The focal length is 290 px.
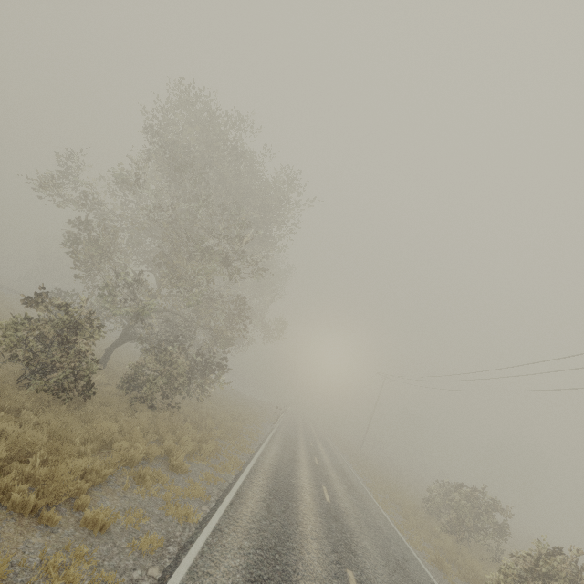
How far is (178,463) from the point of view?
927cm

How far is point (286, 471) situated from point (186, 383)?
666 cm

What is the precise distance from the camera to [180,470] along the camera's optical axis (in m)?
9.27

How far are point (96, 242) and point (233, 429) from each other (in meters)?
13.3

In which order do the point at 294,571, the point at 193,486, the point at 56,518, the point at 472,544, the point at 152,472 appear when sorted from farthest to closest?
the point at 472,544, the point at 193,486, the point at 152,472, the point at 294,571, the point at 56,518

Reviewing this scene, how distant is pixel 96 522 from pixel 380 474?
95.1 ft

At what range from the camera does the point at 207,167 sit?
55.1 ft

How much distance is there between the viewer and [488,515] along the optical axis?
51.9 feet

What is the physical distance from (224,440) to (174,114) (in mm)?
17255

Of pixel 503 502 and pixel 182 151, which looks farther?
pixel 503 502

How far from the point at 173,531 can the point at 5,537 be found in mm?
3014

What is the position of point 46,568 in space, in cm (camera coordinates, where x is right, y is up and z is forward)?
(-349, -393, 416)

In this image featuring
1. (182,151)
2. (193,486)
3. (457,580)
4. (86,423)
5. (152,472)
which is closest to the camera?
(152,472)

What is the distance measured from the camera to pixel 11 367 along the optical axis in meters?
11.2

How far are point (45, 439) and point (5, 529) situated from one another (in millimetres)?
2880

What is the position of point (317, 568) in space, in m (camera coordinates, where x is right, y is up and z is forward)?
(0.59, -6.56, 6.92)

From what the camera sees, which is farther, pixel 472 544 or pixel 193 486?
pixel 472 544

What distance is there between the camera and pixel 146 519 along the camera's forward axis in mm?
6254

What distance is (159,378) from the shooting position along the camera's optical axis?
13523 millimetres

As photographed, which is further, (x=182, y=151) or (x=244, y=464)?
(x=182, y=151)

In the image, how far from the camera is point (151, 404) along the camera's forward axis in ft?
44.1
